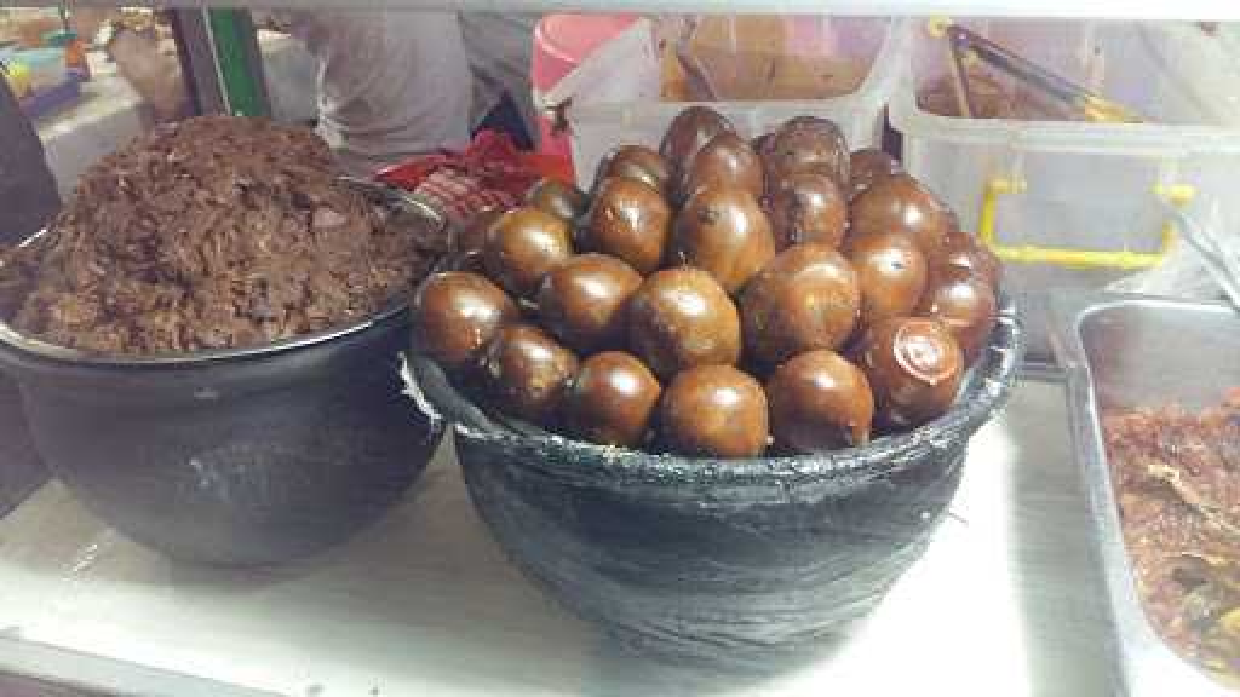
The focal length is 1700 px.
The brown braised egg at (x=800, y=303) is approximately 46 mm in width.
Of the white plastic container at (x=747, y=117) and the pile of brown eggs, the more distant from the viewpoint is the white plastic container.
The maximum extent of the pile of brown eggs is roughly 260 mm.
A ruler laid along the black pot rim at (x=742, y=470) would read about 247 mm.
